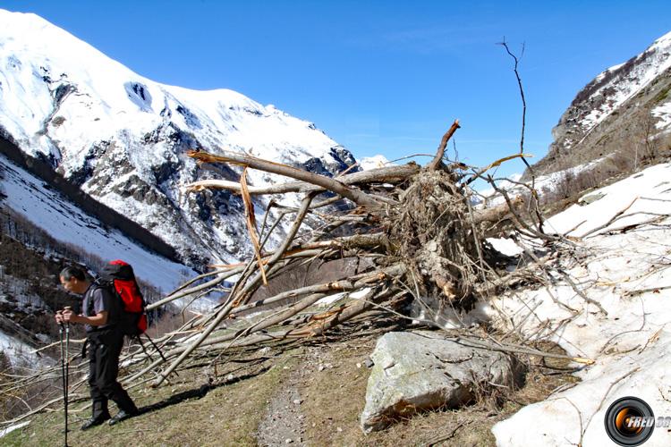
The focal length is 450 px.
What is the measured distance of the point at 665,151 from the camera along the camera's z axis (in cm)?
1214

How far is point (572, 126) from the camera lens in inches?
1922

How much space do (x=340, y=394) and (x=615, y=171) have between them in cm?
1253

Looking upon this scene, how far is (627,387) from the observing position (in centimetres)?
333

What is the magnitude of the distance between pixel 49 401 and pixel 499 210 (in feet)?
23.7

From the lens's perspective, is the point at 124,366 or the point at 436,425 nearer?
the point at 436,425

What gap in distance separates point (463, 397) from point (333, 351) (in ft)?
8.25

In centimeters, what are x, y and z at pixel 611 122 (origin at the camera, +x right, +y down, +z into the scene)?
(1945, -709, 3159)

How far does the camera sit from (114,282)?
18.3ft

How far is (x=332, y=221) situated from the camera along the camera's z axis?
7457 mm

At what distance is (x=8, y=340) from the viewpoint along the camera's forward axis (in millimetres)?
66000

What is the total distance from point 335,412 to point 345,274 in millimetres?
3218

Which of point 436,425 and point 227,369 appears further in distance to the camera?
point 227,369

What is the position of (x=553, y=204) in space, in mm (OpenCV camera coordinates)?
(6035, -533, 12422)

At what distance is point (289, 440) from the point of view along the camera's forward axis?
4.47 metres

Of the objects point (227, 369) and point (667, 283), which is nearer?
point (667, 283)

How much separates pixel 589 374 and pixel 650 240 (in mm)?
2746

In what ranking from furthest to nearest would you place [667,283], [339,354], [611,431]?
[339,354] → [667,283] → [611,431]

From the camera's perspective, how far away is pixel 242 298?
6.86 metres

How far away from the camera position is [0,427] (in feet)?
21.0

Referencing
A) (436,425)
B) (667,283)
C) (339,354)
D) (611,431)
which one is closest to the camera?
(611,431)

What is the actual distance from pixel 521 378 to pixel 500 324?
1.41m

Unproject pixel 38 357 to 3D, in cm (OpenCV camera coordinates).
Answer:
(-578, 261, 873)
